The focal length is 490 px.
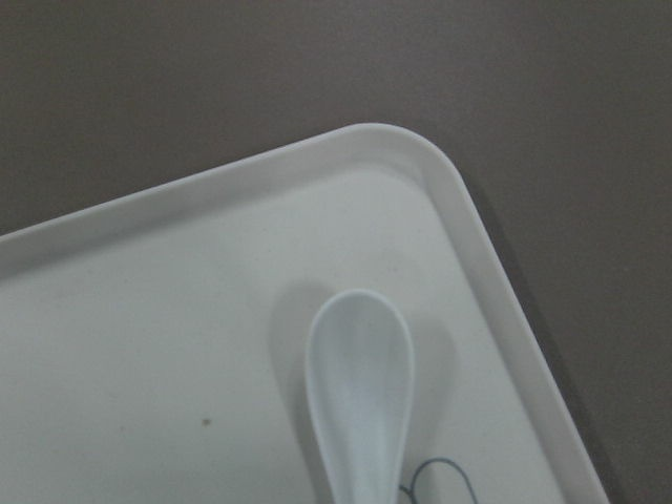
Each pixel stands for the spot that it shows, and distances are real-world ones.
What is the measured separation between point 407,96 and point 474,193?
0.049 metres

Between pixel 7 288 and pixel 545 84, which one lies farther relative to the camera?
pixel 545 84

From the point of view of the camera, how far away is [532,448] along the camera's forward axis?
0.570 feet

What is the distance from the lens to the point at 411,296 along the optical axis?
0.598ft

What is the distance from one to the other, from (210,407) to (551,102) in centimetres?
18.2

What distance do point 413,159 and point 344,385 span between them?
8.9cm

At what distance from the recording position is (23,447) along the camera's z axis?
0.526 feet

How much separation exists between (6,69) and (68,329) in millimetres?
107

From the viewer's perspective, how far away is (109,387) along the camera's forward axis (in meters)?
0.167

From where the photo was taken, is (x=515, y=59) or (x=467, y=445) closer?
(x=467, y=445)

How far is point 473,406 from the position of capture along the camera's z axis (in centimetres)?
17.5

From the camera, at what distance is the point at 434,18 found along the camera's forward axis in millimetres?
211

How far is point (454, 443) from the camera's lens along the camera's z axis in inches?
6.77

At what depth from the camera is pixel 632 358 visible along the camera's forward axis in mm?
185

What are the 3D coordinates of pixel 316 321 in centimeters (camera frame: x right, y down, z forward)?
(-0.7, 2.4, 17.5)

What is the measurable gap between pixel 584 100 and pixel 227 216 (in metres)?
0.157

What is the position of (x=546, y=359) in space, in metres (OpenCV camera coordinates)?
(0.079, 0.039, 0.183)

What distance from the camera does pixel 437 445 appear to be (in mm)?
171

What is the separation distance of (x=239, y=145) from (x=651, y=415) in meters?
0.186

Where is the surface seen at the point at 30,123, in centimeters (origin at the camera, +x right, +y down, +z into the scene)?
(-11.7, -5.0, 18.6)
